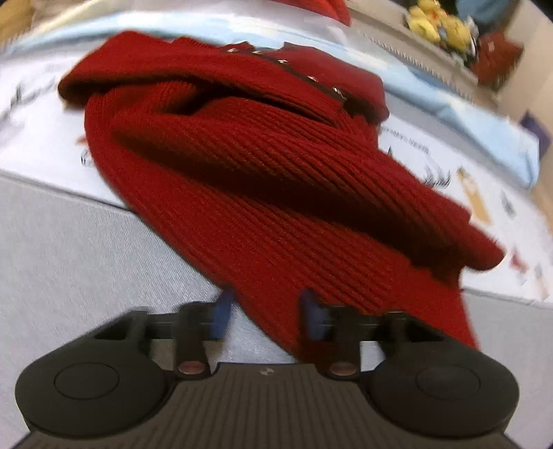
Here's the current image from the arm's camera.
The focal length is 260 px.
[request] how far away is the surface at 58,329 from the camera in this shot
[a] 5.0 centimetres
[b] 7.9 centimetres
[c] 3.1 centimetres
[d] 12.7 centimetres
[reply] [d]
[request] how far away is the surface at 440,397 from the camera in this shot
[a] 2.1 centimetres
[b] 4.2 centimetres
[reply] [b]
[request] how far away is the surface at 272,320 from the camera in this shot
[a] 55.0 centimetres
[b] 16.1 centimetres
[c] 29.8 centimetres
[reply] [b]
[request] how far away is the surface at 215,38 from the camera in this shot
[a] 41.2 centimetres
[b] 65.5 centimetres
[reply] [a]
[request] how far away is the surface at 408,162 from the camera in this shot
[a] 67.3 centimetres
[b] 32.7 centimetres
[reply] [b]
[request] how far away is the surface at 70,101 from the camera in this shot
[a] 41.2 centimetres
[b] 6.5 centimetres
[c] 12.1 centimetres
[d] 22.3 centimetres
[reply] [d]
